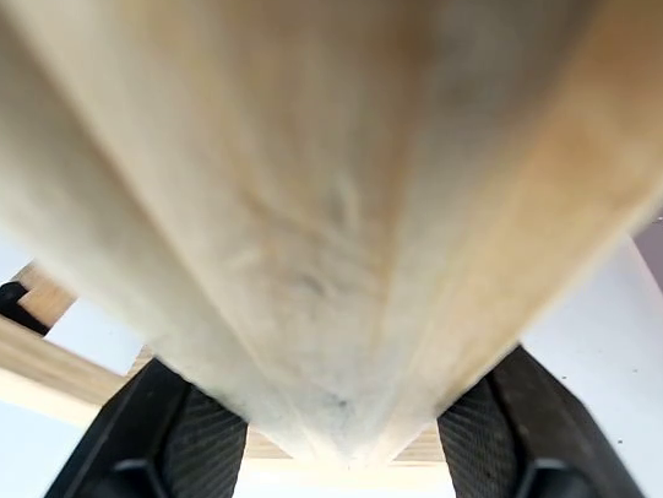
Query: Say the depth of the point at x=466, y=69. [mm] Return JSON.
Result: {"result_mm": 36}
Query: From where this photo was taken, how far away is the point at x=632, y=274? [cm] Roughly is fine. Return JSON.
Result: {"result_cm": 29}
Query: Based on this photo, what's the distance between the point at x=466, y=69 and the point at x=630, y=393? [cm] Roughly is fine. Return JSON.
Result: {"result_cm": 27}
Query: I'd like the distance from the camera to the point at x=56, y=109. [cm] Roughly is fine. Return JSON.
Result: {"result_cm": 4}
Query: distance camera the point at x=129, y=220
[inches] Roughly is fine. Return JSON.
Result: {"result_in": 2}
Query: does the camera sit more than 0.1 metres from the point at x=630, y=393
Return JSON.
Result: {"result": true}
